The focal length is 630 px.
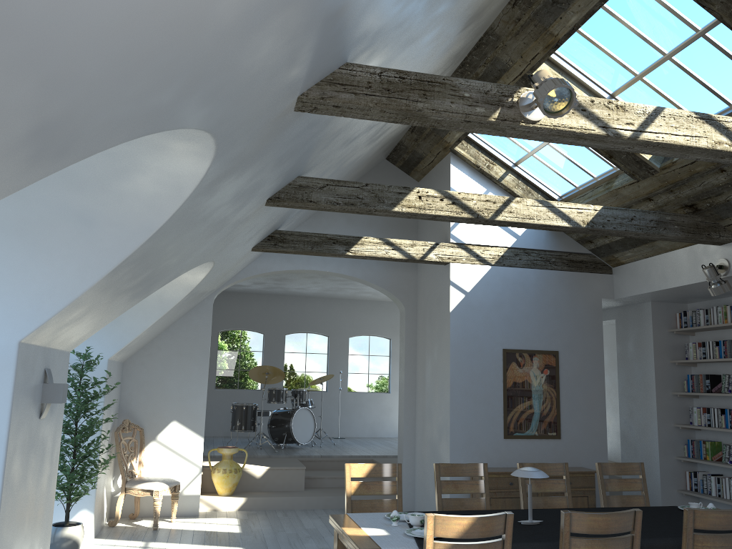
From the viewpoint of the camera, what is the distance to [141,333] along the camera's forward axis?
6730mm

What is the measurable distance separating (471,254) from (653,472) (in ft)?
11.7

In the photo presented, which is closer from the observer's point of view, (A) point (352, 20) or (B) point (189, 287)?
(A) point (352, 20)

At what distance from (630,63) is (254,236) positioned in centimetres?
385

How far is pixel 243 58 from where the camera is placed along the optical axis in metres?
2.38

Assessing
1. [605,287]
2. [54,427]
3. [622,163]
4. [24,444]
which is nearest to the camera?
[24,444]

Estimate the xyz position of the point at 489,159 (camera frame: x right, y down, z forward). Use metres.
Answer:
(1.53, -1.42, 7.84)

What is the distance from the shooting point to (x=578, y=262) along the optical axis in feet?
26.4

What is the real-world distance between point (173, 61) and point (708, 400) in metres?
7.92

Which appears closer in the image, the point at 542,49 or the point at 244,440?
the point at 542,49

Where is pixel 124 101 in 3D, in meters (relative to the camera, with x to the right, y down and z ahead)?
(-0.76, -0.55, 2.00)

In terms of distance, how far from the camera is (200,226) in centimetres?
430

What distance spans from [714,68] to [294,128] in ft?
11.7

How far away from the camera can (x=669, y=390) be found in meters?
8.04

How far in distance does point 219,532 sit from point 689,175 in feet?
19.6

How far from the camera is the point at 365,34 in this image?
3.22 m

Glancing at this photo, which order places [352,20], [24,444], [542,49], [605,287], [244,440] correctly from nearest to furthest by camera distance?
[352,20] → [24,444] → [542,49] → [605,287] → [244,440]

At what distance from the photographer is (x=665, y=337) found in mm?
8149

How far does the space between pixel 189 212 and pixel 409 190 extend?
228 centimetres

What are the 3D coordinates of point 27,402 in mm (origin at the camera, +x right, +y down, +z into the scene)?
(-2032, 770, 3806)

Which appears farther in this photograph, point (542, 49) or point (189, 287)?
point (189, 287)

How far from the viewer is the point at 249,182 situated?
4214 millimetres

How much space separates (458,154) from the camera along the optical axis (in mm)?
7802
